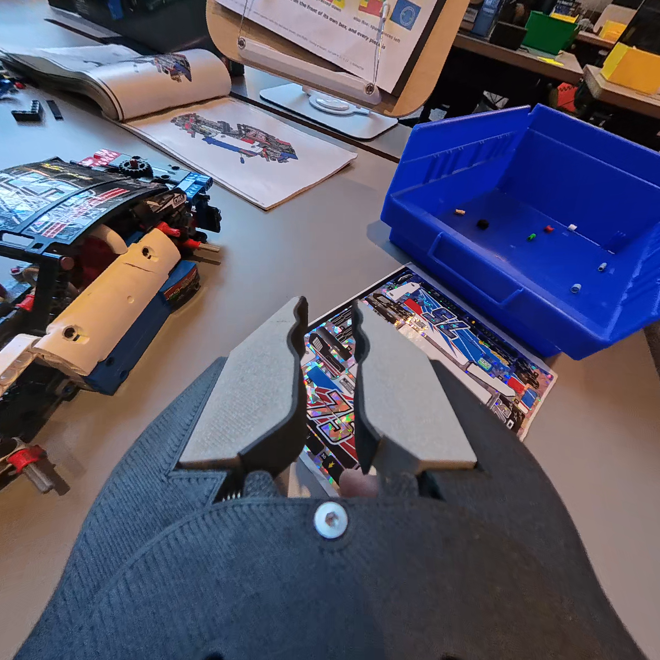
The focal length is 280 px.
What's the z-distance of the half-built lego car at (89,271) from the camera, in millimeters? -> The half-built lego car at (89,271) has a depth from the camera of 164mm.
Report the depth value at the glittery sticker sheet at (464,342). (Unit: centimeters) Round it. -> Relative to the camera, the glittery sticker sheet at (464,342) sits at a depth of 23cm.
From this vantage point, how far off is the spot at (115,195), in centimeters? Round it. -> The distance from the camera to the spot at (115,195) is 16cm.
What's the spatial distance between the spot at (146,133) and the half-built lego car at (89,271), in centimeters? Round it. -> The straight-line distance between the spot at (146,133) and the half-built lego car at (89,271) is 28cm.
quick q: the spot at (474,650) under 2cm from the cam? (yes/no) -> no
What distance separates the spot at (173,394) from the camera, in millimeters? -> The z-distance from the camera to the spot at (173,394) is 169mm.
